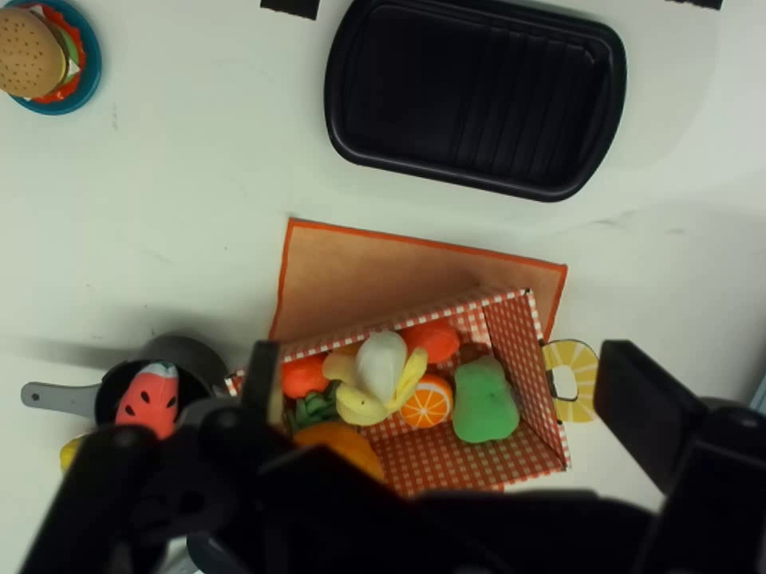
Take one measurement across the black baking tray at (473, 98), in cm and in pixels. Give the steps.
True size ≈ 26.1 cm
Edge pixels: (328, 62), (618, 121)
Size in the image = √((618 − 328)² + (121 − 62)²) = 296 px
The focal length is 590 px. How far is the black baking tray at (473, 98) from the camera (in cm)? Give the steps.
Distance from the camera = focal length × true size / size in the image = 590 × 26.1 / 296 = 52.0 cm
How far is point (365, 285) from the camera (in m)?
0.585
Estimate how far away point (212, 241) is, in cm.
57.4
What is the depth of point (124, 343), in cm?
60.6
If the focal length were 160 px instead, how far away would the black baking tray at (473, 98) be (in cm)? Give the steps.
Distance from the camera = focal length × true size / size in the image = 160 × 26.1 / 296 = 14.1 cm
